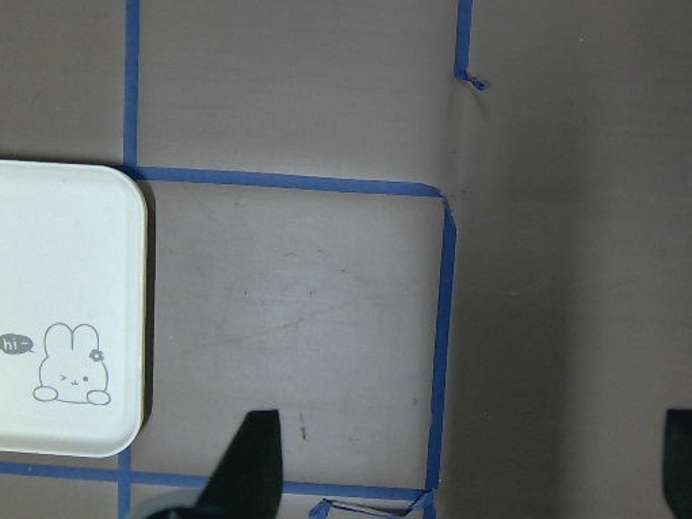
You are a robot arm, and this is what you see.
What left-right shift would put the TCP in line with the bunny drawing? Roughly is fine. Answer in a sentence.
The left-right offset of the bunny drawing with respect to the end effector is 29 centimetres to the left.
